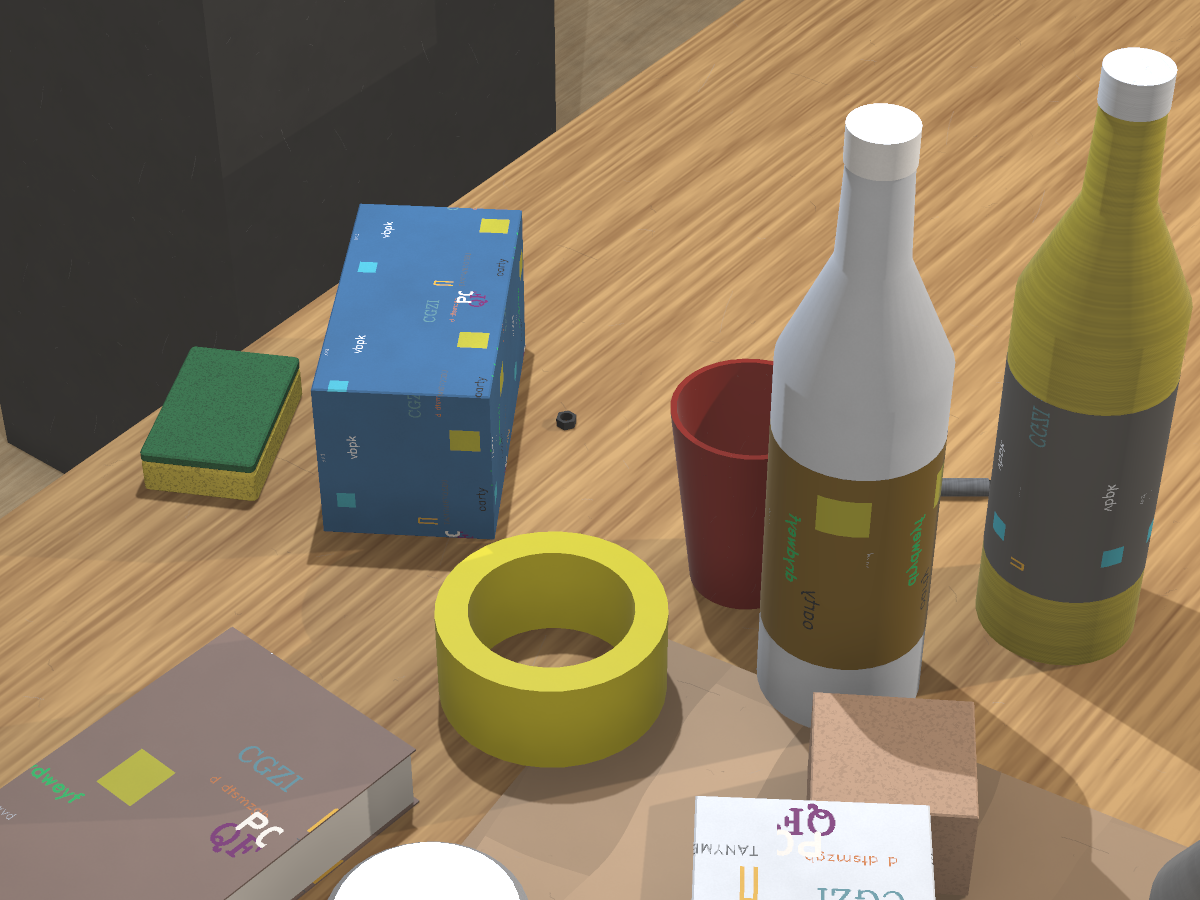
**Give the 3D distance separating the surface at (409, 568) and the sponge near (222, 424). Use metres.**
Looks like 0.13 metres.

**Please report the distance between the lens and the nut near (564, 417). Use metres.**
Its depth is about 1.32 metres.

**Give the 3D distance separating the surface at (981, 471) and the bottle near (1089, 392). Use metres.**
Close to 0.22 metres.

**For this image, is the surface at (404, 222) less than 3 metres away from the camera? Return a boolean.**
true

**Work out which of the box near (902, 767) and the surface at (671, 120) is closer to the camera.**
The box near (902, 767) is closest.

